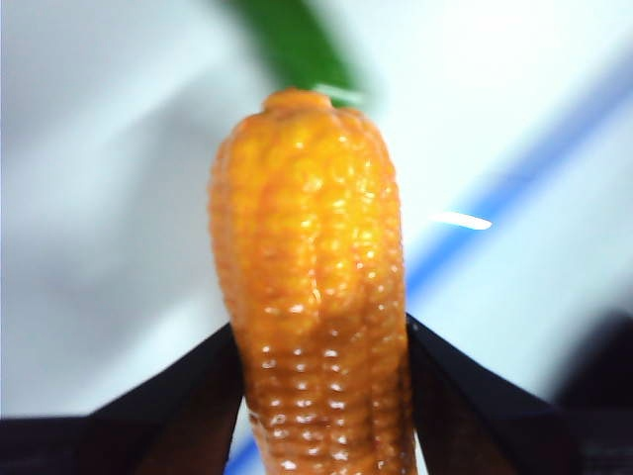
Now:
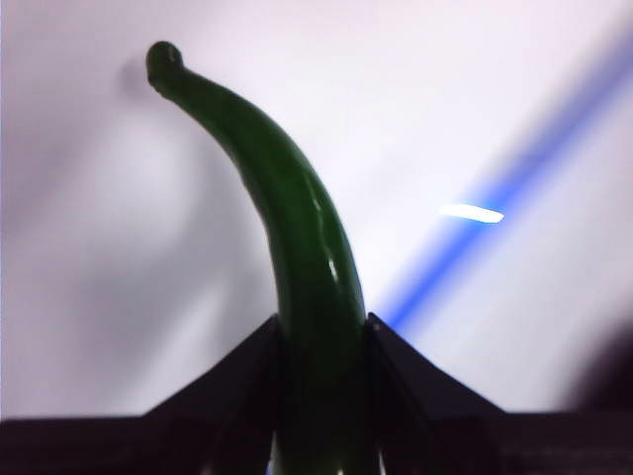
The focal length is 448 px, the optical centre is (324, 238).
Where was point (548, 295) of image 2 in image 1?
[597, 296]
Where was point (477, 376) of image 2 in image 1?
[523, 360]
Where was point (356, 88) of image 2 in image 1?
[484, 54]
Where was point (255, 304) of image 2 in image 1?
hidden
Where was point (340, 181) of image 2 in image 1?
[450, 138]
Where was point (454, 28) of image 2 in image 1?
[572, 24]
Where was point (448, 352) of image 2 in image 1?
[504, 331]
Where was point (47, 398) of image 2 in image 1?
[141, 286]
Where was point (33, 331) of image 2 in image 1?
[146, 213]
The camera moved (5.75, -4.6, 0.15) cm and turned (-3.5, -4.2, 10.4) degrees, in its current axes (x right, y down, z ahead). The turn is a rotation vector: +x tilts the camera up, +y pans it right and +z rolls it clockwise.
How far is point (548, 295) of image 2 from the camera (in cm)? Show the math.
Same point in image 1: (597, 296)
Lens distortion: small
With the camera's turn undone = (597, 296) rotated by (3.5, 4.2, -10.4) degrees = (647, 215)
Parallax in x = 647 - 548 = 99 px
Pixels from centre = 647 - 324 = 323 px
Depth = (focal length * move right - pixels from centre * move ahead) / parallax = (448 * 5.75 - 323 * 0.15) / 99 = (2576 - 48.45) / 99 = 2527.55 / 99 = 25.5 cm
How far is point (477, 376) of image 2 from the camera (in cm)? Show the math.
Same point in image 1: (523, 360)
Lens distortion: small
With the camera's turn undone = (523, 360) rotated by (3.5, 4.2, -10.4) degrees = (578, 294)
Parallax in x = 578 - 477 = 101 px
Pixels from centre = 578 - 324 = 254 px
Depth = (focal length * move right - pixels from centre * move ahead) / parallax = (448 * 5.75 - 254 * 0.15) / 101 = (2576 - 38.1) / 101 = 2537.9 / 101 = 25.1 cm
